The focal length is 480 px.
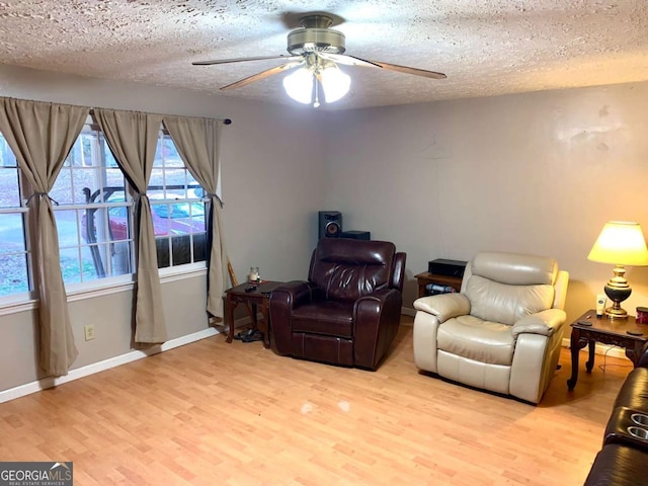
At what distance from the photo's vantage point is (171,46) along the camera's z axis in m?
2.64

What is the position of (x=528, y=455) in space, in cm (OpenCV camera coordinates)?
(112, 116, 262)

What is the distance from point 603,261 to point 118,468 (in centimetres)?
341

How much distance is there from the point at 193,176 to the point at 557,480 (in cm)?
349

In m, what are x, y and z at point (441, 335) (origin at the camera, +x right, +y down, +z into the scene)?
(0.85, 0.67, 3.46)

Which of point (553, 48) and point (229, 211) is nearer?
point (553, 48)

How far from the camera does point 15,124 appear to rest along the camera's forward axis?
3113mm

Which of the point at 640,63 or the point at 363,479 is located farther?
the point at 640,63

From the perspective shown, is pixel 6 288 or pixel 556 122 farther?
pixel 556 122

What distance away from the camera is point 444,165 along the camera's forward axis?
4.84 m

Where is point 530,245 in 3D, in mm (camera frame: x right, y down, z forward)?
(1894, 23, 4398)

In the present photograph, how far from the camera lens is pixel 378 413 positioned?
309 centimetres

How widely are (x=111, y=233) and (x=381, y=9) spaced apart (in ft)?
9.32

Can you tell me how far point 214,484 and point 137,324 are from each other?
1902 millimetres

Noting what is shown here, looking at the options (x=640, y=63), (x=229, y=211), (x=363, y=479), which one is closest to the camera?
(x=363, y=479)

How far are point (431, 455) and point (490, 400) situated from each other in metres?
0.86

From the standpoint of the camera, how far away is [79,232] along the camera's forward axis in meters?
3.67

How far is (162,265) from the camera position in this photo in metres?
4.22

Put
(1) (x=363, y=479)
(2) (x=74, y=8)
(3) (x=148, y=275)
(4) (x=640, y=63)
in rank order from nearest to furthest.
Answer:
(2) (x=74, y=8), (1) (x=363, y=479), (4) (x=640, y=63), (3) (x=148, y=275)

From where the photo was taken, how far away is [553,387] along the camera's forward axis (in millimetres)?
3465

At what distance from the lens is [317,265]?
14.7 feet

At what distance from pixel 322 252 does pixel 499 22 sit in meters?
2.69

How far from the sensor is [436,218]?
4.96 meters
